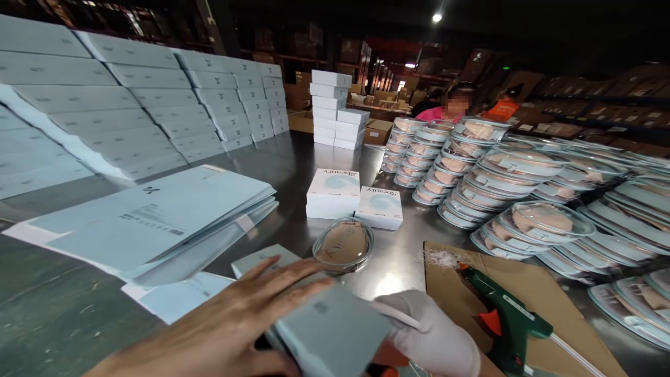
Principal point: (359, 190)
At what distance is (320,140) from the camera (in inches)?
42.99

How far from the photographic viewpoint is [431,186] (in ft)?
1.950

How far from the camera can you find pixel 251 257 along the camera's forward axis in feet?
0.798

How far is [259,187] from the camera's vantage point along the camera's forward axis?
0.440 metres

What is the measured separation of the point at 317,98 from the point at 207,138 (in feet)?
1.903

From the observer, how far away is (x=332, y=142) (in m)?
1.078

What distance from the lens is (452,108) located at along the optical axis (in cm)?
117.4

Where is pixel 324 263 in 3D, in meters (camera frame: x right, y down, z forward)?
(-0.072, 0.199, 0.341)

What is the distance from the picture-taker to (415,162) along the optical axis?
2.141ft

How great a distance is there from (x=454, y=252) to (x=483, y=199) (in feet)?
0.697

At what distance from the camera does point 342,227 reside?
0.418 metres

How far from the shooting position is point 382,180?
910mm

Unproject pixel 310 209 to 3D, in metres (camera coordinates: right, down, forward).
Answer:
(-0.140, 0.074, 0.470)

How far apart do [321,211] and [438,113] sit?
1.300 meters

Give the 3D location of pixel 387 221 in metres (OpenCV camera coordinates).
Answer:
(0.079, 0.116, 0.468)

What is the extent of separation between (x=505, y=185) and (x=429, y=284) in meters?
0.371

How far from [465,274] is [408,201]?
43.0 centimetres

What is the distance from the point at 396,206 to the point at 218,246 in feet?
1.523

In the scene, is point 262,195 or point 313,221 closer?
point 262,195

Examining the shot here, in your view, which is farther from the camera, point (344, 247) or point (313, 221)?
point (313, 221)
